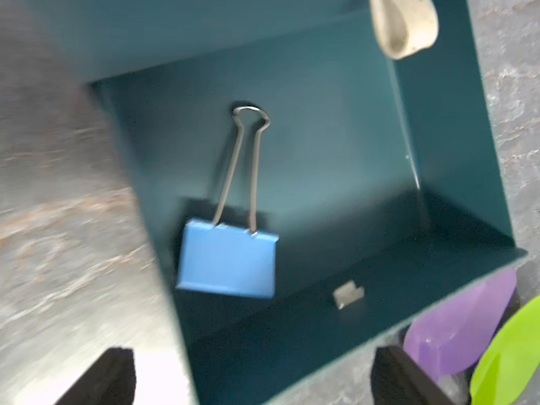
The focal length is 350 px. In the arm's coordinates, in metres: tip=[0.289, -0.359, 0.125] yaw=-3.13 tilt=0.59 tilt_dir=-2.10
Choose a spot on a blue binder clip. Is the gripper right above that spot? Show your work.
Blue binder clip: at (227, 255)
Where the gripper would land: (192, 280)
Error right in the picture ≈ 0.020 m
Error up in the picture ≈ 0.010 m
Picture right, in the arm's axes = (cos(yaw), sin(yaw)) = (cos(-3.13), sin(-3.13)) = (-1.000, -0.012)
Picture up, in the arm's axes = (-sin(yaw), cos(yaw)) = (0.012, -1.000)
Move = error right × picture right + error up × picture up = 0.020 × (-1.000, -0.012) + 0.010 × (0.012, -1.000) = (-0.020, -0.010) m
New position = tip + move = (0.289, -0.359) + (-0.020, -0.010) = (0.269, -0.369) m
Length of the move = √((-0.020)² + (-0.010)²) = 0.022 m
Lined up (within 0.02 m)? 0.022 ≥ 0.02, so no
